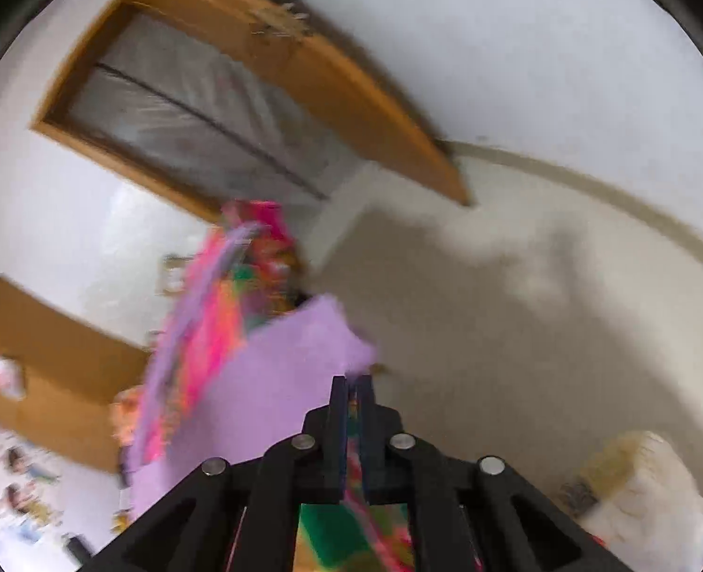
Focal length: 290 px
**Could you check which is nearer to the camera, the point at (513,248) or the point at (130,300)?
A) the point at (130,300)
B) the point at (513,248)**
B

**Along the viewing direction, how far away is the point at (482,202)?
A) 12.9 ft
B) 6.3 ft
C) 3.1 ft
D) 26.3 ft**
C

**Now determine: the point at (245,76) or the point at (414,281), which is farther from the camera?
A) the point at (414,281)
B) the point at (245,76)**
B

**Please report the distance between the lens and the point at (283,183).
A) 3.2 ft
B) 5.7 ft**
B

